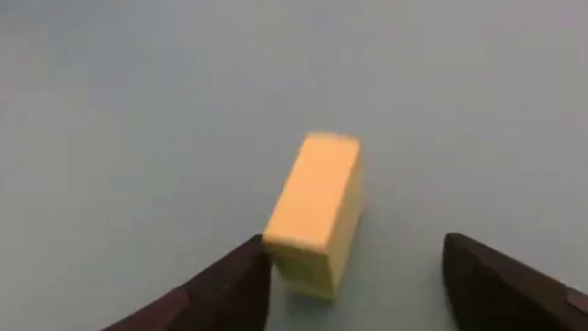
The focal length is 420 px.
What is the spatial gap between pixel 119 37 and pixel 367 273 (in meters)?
0.173

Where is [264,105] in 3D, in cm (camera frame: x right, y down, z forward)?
(-1.1, -2.4, 16.7)

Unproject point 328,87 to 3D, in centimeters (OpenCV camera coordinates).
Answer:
(1.4, -3.1, 16.8)

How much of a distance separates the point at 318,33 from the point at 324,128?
0.059 meters

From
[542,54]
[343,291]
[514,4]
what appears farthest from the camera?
[514,4]

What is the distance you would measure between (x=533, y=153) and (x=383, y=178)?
51 mm

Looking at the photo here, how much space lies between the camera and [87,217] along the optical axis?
14.6 cm

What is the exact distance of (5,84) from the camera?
20.4cm

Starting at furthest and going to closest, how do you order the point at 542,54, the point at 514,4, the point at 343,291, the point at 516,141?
the point at 514,4, the point at 542,54, the point at 516,141, the point at 343,291

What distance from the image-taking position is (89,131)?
0.570 ft

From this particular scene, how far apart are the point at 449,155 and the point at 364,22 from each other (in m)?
0.085

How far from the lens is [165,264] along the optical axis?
13.0cm

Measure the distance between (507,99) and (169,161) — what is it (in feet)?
0.419

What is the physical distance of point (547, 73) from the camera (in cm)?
15.5

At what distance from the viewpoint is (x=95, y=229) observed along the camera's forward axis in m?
0.143

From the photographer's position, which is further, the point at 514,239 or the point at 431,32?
the point at 431,32

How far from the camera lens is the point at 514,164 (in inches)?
5.20

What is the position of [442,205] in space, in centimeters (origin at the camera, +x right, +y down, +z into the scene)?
(4.7, 1.3, 12.7)

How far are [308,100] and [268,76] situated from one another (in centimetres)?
2.4

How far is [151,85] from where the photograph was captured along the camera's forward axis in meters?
0.186

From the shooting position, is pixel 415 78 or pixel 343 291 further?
pixel 415 78

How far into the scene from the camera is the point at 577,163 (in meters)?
0.129

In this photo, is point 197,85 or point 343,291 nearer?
point 343,291
